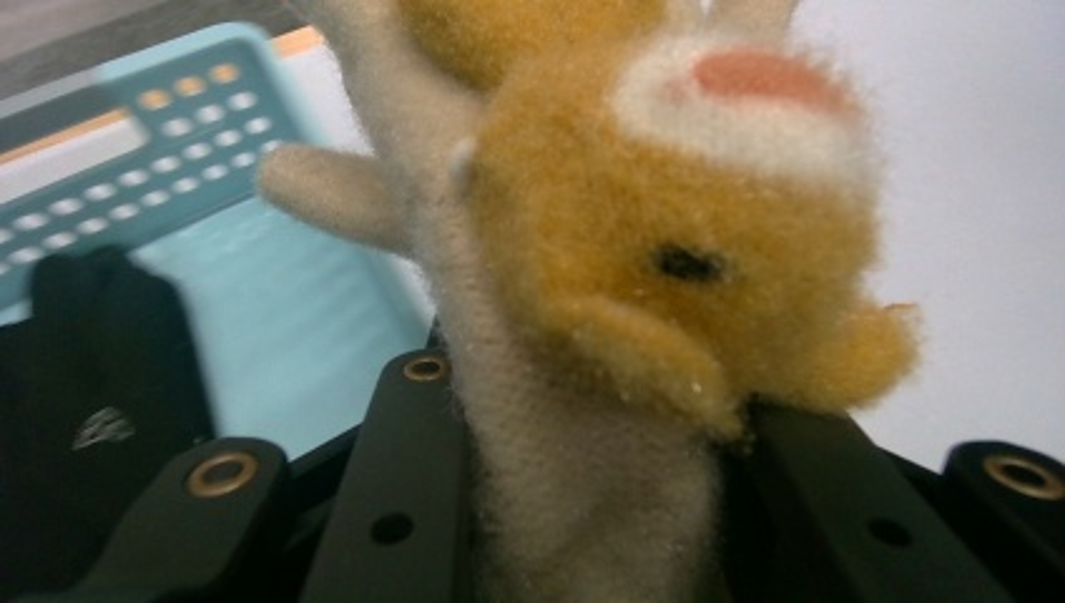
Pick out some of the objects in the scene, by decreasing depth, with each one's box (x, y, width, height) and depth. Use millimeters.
light blue plastic basket: [0, 25, 427, 432], 258 mm
black glove: [0, 249, 214, 351], 212 mm

